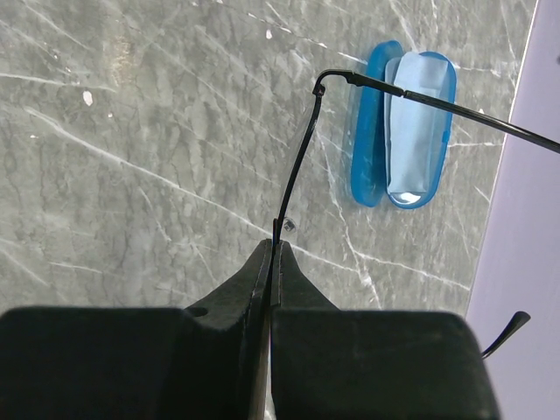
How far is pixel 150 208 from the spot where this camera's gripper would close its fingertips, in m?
0.134

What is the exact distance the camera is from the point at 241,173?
0.282 metres

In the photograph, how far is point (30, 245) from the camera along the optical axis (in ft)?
0.681

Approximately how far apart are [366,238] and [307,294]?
0.314m

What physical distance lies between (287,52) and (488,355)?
592 millimetres

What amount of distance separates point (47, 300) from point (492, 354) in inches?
25.38

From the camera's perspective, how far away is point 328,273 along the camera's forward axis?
14.42 inches

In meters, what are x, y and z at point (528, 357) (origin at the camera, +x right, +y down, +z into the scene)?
(0.379, 0.234, 0.533)

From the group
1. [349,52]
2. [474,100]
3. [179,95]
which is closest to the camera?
[179,95]

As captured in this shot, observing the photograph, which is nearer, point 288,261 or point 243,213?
point 288,261

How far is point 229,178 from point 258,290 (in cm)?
19.5

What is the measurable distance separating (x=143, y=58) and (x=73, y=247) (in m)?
0.131

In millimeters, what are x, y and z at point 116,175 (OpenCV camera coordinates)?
(-113, -22, 228)

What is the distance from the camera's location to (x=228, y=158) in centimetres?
27.3

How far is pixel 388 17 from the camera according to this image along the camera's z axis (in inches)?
13.47

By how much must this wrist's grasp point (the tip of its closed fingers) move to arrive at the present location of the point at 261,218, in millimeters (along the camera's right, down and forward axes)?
(-17, -9, 153)

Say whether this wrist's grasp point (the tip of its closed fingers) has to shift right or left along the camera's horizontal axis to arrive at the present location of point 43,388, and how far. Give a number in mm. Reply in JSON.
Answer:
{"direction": "left", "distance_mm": 16}

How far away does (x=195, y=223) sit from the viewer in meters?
0.268

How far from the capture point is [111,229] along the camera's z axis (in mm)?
233

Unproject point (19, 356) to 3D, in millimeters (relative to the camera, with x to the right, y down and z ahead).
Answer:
(-24, 14, 31)

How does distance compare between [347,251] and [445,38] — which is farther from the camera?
[445,38]

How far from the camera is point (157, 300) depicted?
10.32 inches

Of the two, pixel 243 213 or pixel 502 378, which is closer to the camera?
pixel 243 213

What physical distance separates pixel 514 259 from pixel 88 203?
60.8 cm

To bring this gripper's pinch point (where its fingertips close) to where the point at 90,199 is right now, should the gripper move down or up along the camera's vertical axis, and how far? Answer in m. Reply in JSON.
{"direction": "up", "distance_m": 0.024}

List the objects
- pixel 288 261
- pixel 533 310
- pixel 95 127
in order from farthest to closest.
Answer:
pixel 533 310
pixel 95 127
pixel 288 261

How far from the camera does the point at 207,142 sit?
26.0cm
